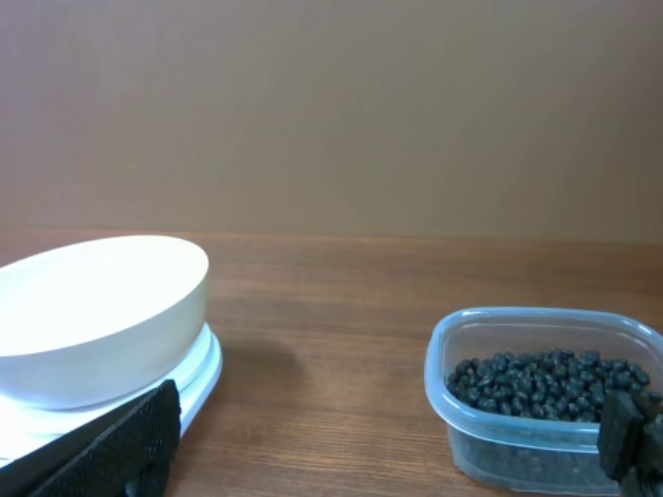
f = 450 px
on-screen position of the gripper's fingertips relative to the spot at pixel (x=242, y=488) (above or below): above
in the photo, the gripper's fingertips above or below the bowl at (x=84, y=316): below
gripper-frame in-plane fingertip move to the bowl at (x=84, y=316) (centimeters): left by 27 and down by 14
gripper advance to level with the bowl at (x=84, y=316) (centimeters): 25
